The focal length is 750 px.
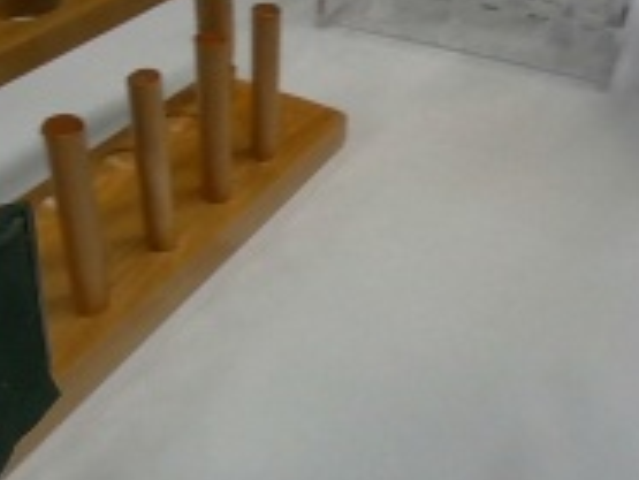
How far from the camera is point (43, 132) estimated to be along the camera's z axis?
0.175m

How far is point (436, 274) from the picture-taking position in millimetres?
251

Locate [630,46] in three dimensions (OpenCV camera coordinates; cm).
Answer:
(16.9, -10.5, 39.6)

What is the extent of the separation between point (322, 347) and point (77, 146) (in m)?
0.093

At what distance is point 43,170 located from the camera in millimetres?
291

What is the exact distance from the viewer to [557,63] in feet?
1.184

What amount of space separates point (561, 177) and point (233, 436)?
0.565 ft

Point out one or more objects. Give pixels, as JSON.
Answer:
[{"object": "wooden rack", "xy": [129, 136]}]

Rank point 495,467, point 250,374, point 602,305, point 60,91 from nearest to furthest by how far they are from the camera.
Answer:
point 495,467, point 250,374, point 602,305, point 60,91

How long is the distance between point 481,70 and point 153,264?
212 millimetres

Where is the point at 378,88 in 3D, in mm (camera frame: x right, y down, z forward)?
(28, -72, 350)

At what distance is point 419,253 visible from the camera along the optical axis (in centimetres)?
26.0

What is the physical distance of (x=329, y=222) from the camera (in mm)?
272

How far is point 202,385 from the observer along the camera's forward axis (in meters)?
0.214

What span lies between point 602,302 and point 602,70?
0.505ft

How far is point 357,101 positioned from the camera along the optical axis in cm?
34.0

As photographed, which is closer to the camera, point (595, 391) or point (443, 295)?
point (595, 391)

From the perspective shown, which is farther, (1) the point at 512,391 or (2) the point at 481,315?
(2) the point at 481,315
